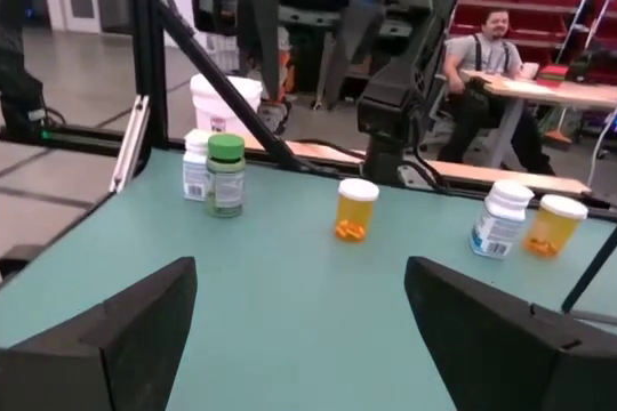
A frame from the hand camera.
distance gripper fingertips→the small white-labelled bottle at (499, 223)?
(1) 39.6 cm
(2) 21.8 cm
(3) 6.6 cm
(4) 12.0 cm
(1) 39.6 cm
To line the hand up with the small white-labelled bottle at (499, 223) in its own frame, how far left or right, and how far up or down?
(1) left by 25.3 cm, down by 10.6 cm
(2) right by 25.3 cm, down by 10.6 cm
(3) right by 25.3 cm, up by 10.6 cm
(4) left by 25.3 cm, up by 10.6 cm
(2) right by 25.3 cm, down by 10.6 cm
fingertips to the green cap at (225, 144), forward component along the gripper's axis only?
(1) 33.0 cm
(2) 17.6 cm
(1) 33.0 cm
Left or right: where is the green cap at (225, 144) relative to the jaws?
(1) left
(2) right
(1) left
